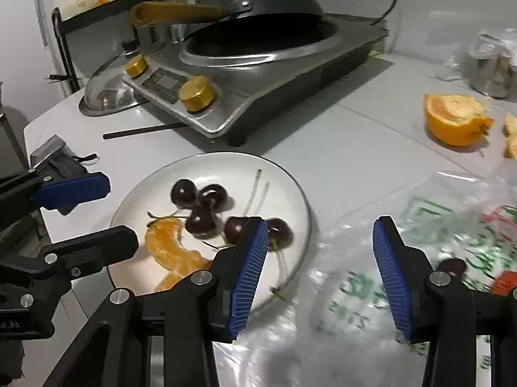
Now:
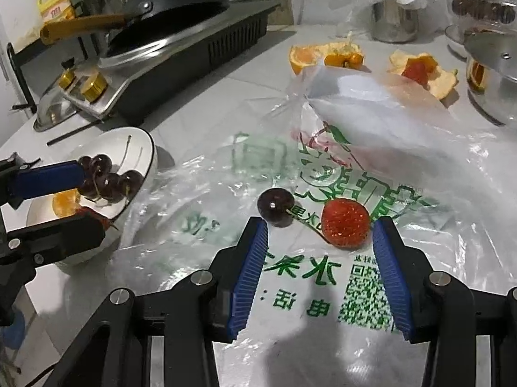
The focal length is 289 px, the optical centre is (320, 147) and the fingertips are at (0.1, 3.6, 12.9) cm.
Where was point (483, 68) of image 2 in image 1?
out of view
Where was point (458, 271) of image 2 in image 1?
out of view
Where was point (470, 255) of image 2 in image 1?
out of view
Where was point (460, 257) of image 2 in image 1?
out of view
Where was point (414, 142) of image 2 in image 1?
out of view
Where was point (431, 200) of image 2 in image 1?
out of view
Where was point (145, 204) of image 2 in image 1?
[322, 272]
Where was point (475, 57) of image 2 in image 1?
out of view
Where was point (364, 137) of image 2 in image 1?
out of view
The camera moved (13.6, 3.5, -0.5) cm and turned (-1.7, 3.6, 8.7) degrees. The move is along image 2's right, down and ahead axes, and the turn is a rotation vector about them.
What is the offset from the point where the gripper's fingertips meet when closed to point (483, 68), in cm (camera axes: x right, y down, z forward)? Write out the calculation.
Match in image 1: out of view, so can't triangulate
Depth by eye: about 26.8 cm
Right of the camera: about 17.6 cm
Down from the camera: about -8.5 cm
From the fingertips = (right, down, depth) - fingertips = (17.6, -8.5, 26.8) - (0.1, 3.6, 12.9) = (17.5, -12.1, 13.9) cm
Is that point where the fingertips would close? no
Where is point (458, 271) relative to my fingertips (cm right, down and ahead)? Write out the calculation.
Match in image 1: out of view, so can't triangulate
Depth by eye: about 14.5 cm
Right of the camera: about 8.2 cm
Down from the camera: about 7.3 cm
From the fingertips = (right, down, depth) - fingertips = (8.2, 7.3, 14.5) - (0.1, 3.6, 12.9) = (8.1, 3.7, 1.6) cm
Is that point where the fingertips would close? no
